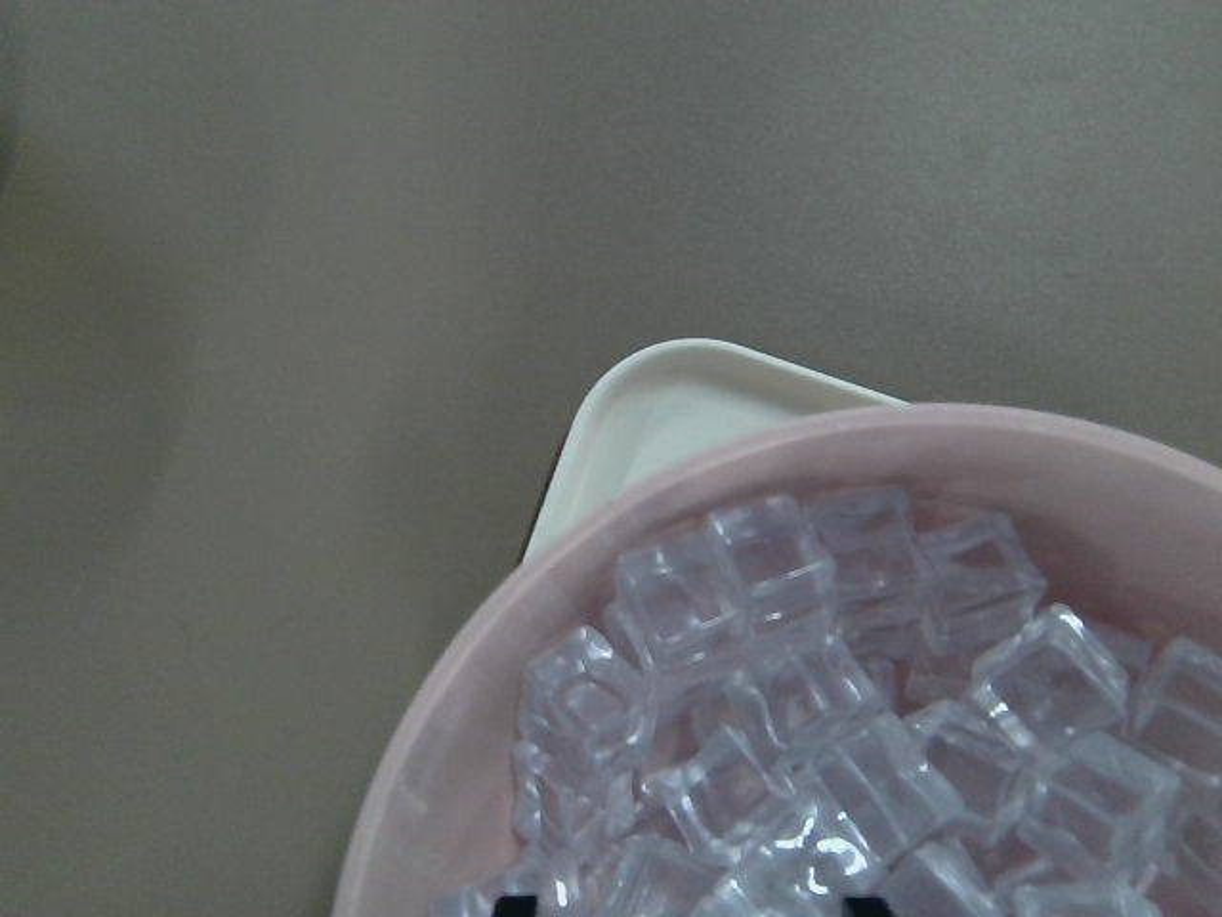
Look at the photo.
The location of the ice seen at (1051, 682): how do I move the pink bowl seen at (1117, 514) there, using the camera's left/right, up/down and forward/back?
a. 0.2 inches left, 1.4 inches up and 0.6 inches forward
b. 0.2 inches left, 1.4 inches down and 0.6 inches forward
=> b
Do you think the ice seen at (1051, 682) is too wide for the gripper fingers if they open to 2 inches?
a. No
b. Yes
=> a
